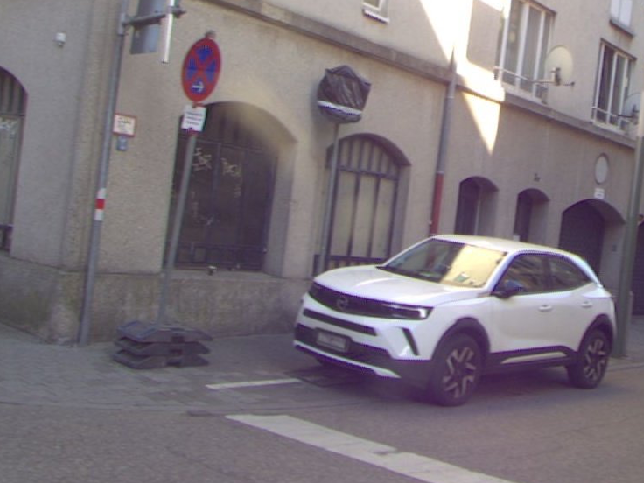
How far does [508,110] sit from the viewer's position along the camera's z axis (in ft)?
45.0

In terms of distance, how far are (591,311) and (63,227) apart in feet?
18.3

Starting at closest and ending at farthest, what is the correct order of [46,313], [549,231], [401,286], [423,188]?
[401,286] → [46,313] → [423,188] → [549,231]

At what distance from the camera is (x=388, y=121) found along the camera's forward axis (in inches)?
458

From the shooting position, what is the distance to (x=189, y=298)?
31.6ft

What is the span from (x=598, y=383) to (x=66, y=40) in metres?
6.69

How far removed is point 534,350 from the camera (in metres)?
8.74

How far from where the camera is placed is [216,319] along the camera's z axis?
989cm

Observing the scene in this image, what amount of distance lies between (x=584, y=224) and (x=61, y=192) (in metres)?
11.3

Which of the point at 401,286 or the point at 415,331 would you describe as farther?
the point at 401,286

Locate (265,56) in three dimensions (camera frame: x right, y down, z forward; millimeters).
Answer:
(-604, -2032, 10055)

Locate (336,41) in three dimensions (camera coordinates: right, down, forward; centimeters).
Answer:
(20, -236, 1065)

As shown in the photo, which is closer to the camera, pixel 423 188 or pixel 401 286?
pixel 401 286

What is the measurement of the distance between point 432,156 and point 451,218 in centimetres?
103

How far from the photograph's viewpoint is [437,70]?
39.7 ft

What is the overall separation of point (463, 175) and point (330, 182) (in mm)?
2622

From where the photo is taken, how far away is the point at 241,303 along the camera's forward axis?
1013cm

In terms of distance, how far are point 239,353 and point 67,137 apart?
2.66 metres

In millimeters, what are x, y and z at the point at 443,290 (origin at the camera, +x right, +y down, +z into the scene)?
(1173, 451, 8207)

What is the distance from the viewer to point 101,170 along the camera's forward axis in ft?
28.6

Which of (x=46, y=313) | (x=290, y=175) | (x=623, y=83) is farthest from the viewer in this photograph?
(x=623, y=83)

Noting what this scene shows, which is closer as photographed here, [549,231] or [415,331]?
[415,331]

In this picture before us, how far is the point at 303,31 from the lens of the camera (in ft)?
33.8
